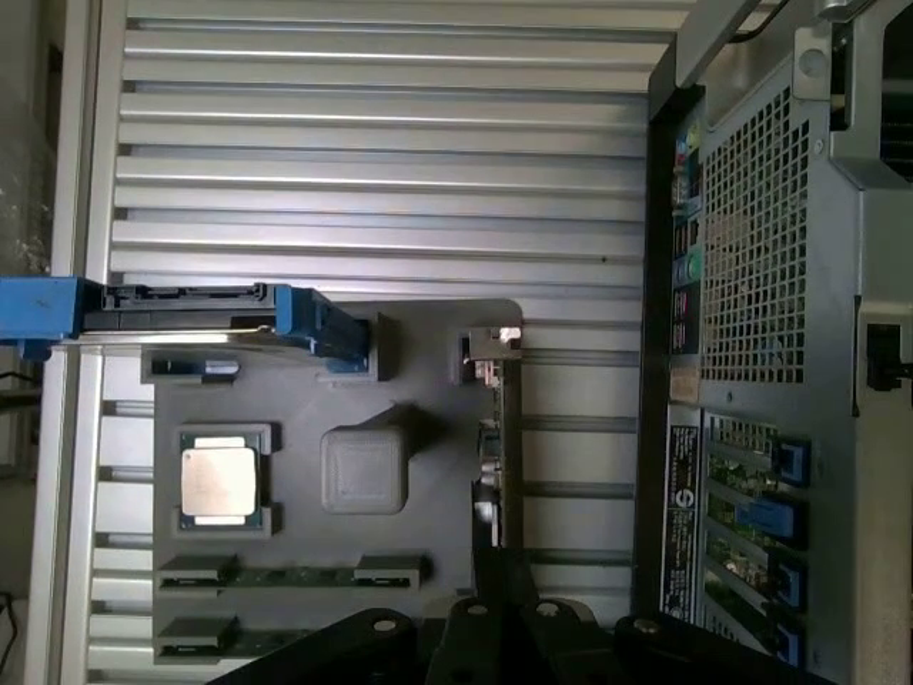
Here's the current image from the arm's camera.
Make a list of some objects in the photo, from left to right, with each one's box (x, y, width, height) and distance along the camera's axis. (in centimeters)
- CPU processor: [174, 424, 104, 114]; 31.6 cm
- metal bracket: [792, 21, 41, 80]; 18.3 cm

